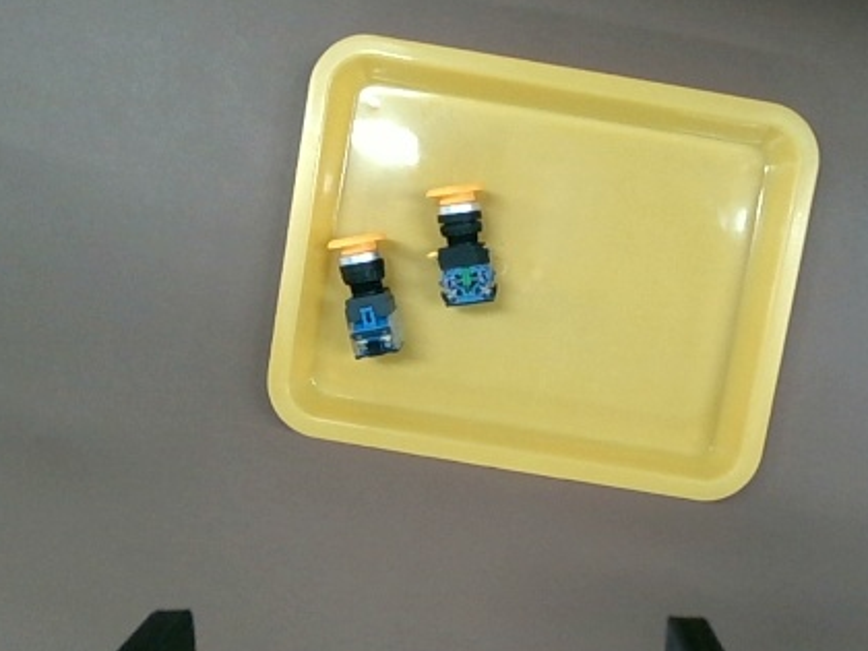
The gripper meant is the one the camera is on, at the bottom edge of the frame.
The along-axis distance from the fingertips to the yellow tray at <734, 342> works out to 39.1 centimetres.
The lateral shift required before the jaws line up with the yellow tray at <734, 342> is 18.3 centimetres to the right.
